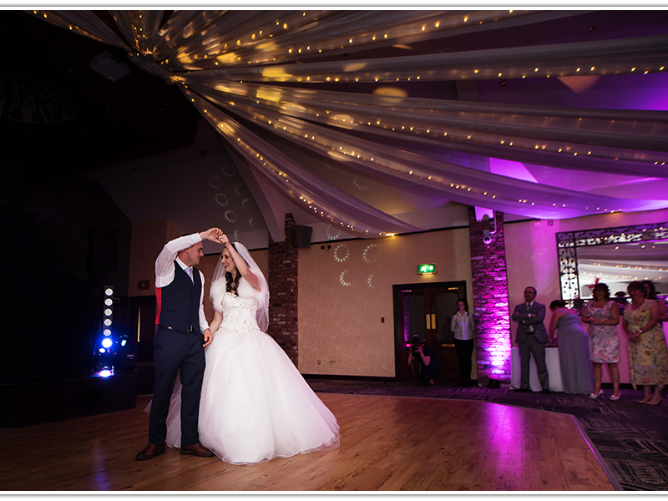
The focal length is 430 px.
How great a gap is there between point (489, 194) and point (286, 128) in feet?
7.34

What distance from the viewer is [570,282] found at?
22.4 ft

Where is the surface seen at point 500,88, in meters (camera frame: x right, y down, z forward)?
(1.65, -1.60, 4.27)

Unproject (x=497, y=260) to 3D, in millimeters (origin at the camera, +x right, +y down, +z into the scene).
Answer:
(2682, 158, 7071)

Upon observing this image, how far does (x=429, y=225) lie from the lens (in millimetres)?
8055

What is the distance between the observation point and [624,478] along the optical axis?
2.28 meters

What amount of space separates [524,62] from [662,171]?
5.68 feet

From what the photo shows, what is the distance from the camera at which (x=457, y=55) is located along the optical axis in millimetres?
2586

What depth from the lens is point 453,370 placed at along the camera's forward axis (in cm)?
773

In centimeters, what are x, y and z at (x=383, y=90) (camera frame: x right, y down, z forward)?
(54, -174, 468)

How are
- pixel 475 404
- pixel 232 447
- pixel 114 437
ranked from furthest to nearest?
pixel 475 404
pixel 114 437
pixel 232 447

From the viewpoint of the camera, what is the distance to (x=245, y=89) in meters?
3.45

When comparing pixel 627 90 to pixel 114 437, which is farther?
pixel 627 90

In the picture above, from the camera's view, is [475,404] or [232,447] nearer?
[232,447]

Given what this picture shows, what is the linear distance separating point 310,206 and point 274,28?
3351mm

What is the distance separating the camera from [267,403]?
8.91ft

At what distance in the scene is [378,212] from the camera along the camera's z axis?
19.6 ft

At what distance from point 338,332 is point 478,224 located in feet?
11.4

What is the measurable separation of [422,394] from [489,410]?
5.26ft

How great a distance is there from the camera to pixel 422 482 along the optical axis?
7.30 feet

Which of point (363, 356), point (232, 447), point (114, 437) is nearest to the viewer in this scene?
point (232, 447)

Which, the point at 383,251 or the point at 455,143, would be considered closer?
the point at 455,143

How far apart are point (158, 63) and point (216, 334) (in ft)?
7.40
